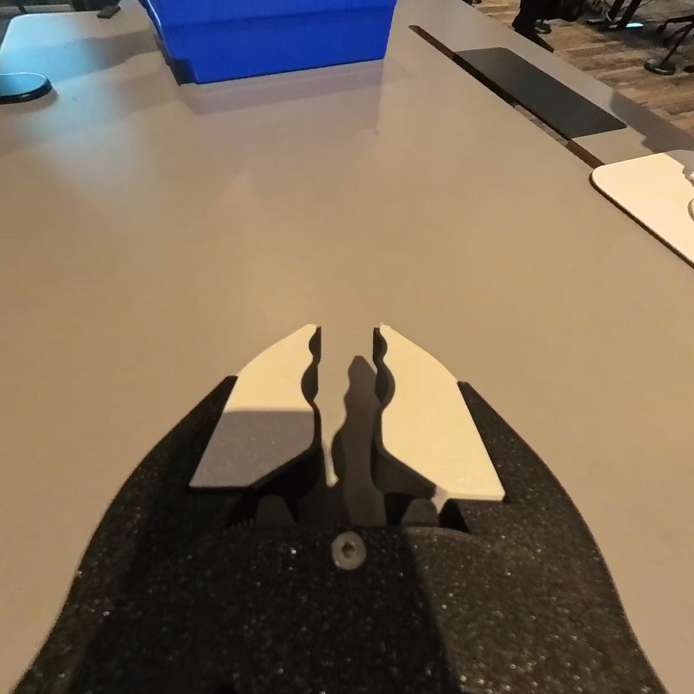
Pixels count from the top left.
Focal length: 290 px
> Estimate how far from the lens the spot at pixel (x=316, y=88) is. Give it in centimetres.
Roughly 36.5 centimeters.
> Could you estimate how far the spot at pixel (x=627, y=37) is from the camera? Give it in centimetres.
I'd estimate 297.4 centimeters.
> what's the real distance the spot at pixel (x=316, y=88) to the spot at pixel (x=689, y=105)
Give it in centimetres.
About 361.1 centimeters.
